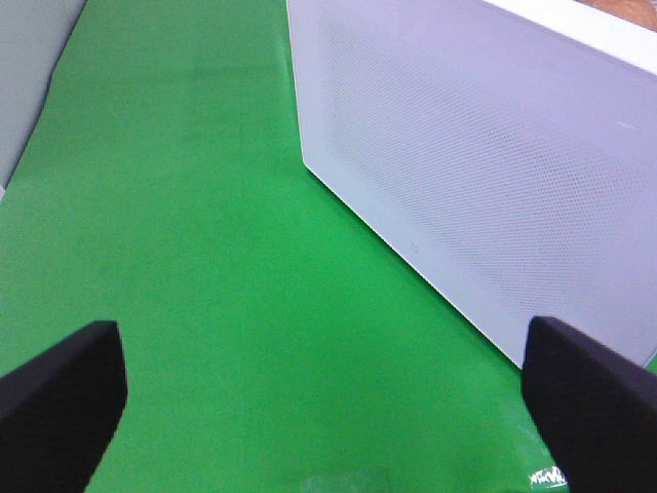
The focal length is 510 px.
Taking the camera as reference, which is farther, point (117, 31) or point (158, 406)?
point (117, 31)

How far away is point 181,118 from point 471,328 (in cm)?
42.2

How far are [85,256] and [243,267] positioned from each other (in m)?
0.154

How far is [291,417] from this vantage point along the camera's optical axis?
369 mm

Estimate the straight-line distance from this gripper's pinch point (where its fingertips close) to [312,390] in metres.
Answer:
0.278

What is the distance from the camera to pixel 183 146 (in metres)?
0.586

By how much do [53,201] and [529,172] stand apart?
0.477 metres

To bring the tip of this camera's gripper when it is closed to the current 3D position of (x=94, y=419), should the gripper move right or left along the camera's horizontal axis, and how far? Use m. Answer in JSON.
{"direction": "left", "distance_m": 0.048}

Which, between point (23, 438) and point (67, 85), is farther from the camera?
point (67, 85)

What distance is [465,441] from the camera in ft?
1.155

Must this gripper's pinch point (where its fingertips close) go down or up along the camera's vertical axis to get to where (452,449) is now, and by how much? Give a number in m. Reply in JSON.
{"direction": "down", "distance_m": 0.122}

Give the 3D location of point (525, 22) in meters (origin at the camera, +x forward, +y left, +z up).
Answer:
(0.218, -0.085, 0.086)

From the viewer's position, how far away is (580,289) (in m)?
0.270

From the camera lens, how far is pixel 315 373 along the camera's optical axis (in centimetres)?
39.1

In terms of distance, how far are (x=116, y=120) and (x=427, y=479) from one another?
0.525 m

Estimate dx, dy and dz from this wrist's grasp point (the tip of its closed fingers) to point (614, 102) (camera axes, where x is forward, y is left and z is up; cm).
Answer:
(8.1, -11.3, 8.0)

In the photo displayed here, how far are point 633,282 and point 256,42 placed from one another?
625mm

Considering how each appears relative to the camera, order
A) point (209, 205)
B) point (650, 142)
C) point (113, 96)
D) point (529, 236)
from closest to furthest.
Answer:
1. point (650, 142)
2. point (529, 236)
3. point (209, 205)
4. point (113, 96)

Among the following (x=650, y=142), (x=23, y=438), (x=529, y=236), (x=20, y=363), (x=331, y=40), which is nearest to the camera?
(x=23, y=438)

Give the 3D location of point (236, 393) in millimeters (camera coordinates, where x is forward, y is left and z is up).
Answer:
(384, 68, -128)

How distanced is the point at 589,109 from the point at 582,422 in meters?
0.155

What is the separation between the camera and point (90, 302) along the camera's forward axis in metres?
0.448

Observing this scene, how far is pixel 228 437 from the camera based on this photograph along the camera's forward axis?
0.363 m

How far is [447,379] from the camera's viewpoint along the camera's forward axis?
382mm

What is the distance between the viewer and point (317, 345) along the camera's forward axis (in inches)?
16.00

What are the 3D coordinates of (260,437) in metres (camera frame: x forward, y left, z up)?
(0.362, 0.047, -0.151)
